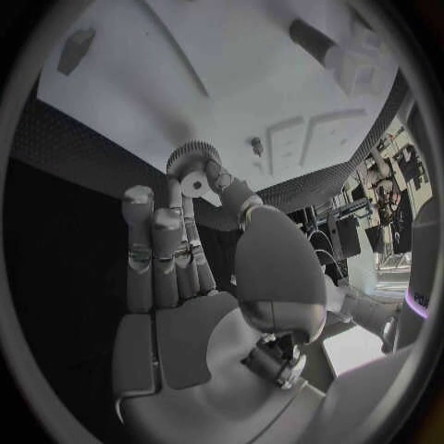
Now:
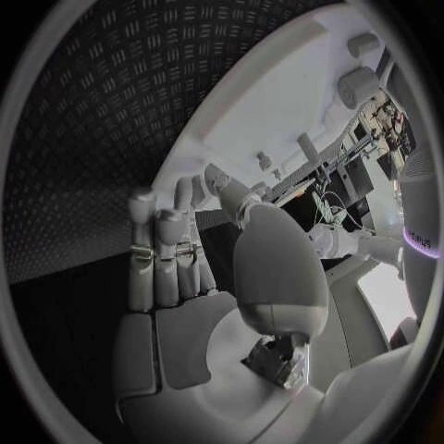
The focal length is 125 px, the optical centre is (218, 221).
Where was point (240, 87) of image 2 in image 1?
out of view
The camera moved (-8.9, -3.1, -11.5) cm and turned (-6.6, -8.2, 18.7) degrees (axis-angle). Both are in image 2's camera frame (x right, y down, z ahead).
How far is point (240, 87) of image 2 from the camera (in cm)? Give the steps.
Match in image 1: out of view, so can't triangulate
Depth ≈ 5.6 cm
